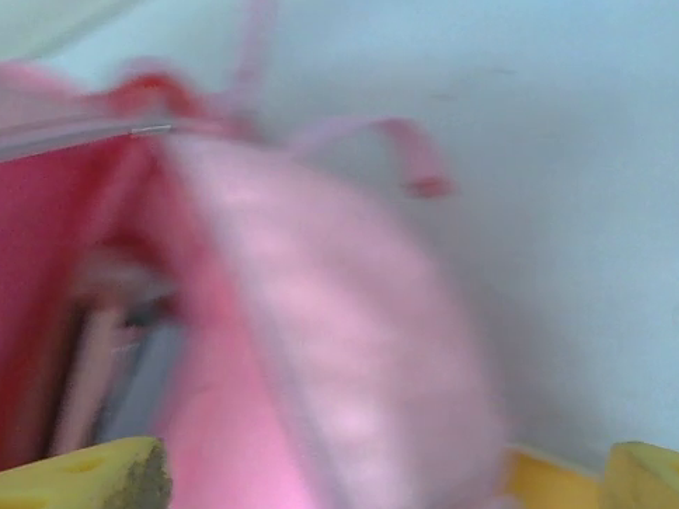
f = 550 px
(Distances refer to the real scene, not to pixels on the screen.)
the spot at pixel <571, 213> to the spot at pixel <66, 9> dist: 628 mm
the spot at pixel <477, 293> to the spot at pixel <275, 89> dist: 245 mm
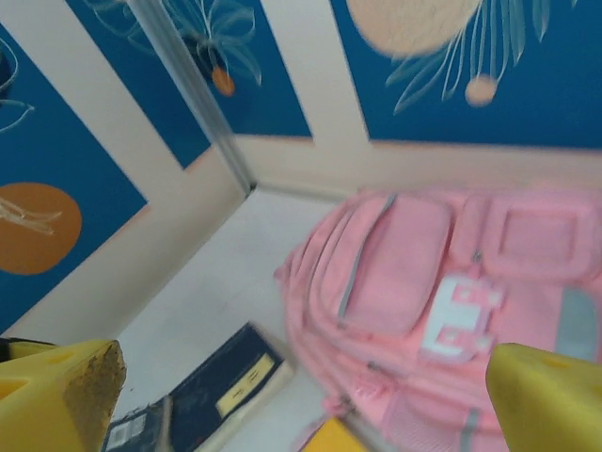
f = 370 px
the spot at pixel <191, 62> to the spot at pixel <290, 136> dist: 261 mm
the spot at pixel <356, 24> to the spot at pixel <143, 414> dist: 643 mm
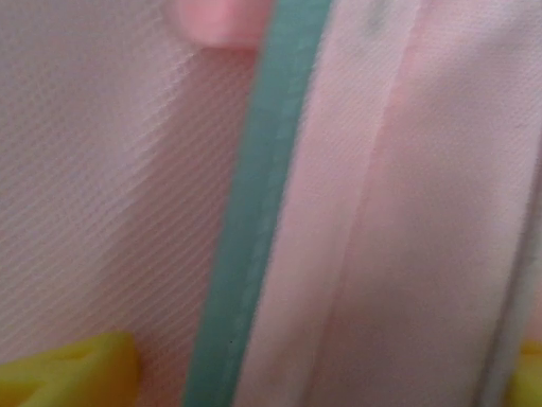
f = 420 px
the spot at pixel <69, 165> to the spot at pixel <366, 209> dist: 59 mm
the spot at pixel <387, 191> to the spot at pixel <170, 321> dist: 51 mm
